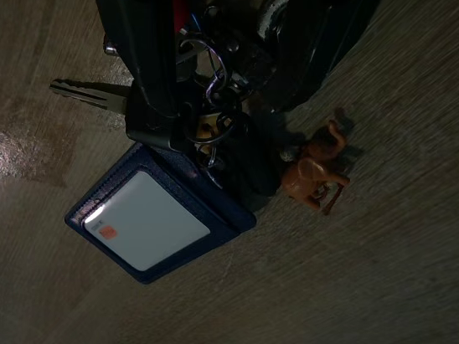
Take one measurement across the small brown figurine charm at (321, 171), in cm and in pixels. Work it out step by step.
True size ≈ 3.3 cm
Edges: (300, 201), (345, 138)
Size in pixels = √((345 - 300)² + (201 - 138)²) = 77 px
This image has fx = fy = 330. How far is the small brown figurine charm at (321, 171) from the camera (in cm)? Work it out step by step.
Distance from the camera = focal length × true size / size in pixels = 330 × 3.3 / 77 = 14.1 cm
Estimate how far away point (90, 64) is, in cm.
14.5
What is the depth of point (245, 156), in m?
0.141
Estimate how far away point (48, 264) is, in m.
0.242
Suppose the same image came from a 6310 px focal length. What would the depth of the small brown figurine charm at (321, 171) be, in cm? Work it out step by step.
Distance from the camera = focal length × true size / size in pixels = 6310 × 3.3 / 77 = 270.4 cm
